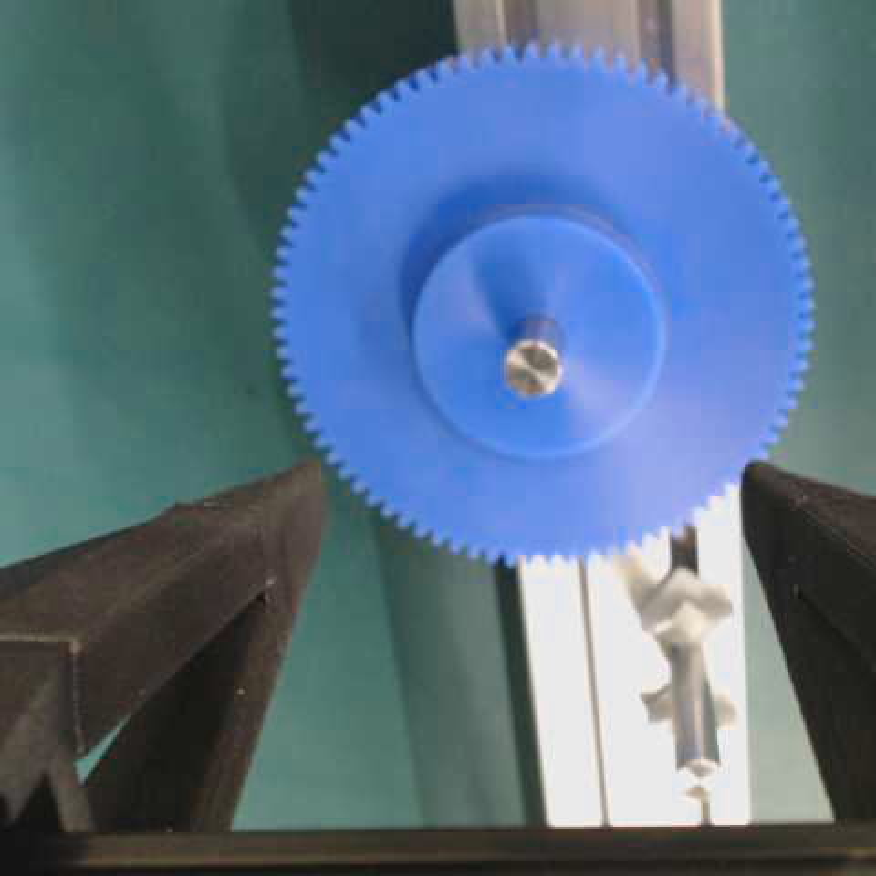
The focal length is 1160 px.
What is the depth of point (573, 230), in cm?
23.5
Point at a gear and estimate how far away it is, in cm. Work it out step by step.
Position in the image: (544, 272)
Edge pixels: (277, 322), (808, 281)
Apparent size = √((808 − 277)² + (322 − 281)²) = 533 px
Actual size ≈ 11.7 cm
Depth = focal length × actual size / apparent size = 1160 × 11.7 / 533 = 25.5 cm
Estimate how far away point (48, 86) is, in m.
0.295
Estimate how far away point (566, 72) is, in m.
0.231
